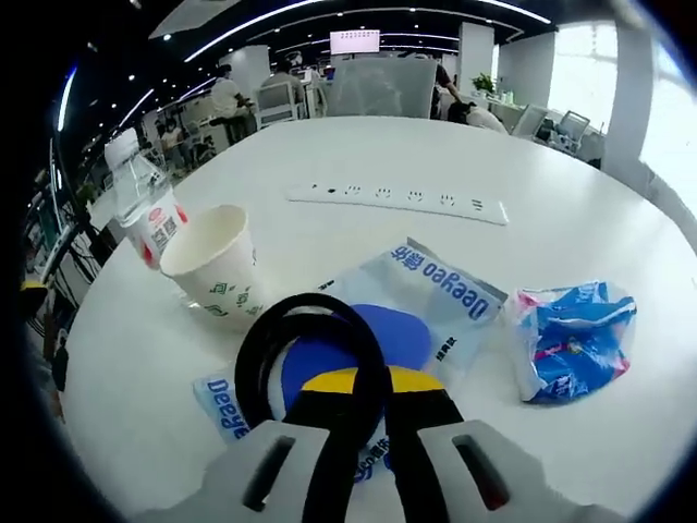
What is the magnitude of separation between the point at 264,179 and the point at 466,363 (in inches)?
16.69

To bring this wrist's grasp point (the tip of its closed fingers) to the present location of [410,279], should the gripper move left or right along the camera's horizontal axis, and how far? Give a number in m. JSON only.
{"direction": "right", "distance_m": 0.022}

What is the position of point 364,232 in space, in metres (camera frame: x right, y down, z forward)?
(-0.005, -0.039, 0.256)

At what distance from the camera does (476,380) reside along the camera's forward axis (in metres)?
0.141

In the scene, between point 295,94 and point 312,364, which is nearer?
point 312,364

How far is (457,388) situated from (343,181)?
12.55 inches

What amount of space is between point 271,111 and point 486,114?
8.585 ft

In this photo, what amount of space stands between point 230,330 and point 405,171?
0.344 meters

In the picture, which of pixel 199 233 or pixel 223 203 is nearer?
pixel 199 233

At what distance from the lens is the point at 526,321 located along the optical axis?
13.4cm

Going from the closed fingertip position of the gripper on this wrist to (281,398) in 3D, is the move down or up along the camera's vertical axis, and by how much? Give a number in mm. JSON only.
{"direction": "down", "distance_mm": 31}

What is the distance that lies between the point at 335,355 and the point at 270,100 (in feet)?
10.761

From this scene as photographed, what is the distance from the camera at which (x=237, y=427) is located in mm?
109

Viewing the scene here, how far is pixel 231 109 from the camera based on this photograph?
8.179 feet

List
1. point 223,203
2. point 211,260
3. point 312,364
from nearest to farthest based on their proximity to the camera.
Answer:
1. point 211,260
2. point 312,364
3. point 223,203

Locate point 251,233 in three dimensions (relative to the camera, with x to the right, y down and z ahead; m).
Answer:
(-0.151, -0.043, 0.267)

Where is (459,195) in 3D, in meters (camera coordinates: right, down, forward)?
(0.132, -0.105, 0.309)

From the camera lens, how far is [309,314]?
14.9 centimetres

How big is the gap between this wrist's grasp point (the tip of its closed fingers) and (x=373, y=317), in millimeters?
43

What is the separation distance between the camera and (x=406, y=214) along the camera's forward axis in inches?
10.95

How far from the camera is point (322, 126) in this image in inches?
25.25

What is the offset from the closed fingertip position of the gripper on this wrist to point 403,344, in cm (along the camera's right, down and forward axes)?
(1.2, -0.2, 2.3)

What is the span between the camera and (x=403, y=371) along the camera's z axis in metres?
0.108

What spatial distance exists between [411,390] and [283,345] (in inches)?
3.75

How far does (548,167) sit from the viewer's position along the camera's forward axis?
1.485 ft

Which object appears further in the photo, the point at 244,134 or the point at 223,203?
the point at 244,134

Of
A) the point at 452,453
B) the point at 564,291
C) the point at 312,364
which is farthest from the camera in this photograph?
the point at 564,291
